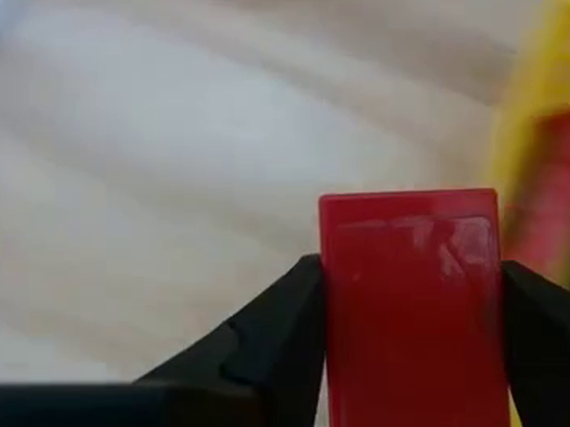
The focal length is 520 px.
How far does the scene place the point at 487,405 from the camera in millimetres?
92

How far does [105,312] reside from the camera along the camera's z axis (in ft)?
0.76

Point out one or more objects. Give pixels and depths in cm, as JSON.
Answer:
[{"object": "flat red rectangular block", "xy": [410, 313], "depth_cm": 9.4}]

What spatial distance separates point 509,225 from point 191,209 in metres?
0.13

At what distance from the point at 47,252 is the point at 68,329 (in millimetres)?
33

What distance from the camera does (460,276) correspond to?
0.09m

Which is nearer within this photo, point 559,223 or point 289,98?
point 559,223

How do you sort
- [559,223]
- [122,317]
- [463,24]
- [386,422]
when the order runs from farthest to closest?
[122,317] → [463,24] → [559,223] → [386,422]

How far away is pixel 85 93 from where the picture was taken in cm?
22.9

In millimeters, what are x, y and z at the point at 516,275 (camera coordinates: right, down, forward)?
(43, 11, 91)

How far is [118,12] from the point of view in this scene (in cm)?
22.7

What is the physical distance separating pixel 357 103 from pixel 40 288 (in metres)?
0.15

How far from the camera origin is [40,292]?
23.4 centimetres

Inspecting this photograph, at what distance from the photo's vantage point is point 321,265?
10.0 cm

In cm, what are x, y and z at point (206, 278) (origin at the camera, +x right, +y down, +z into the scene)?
(-3.1, 2.7, 22.5)

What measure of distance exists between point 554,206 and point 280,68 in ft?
0.40

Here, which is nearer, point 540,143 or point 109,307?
point 540,143

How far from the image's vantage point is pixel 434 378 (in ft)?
0.31
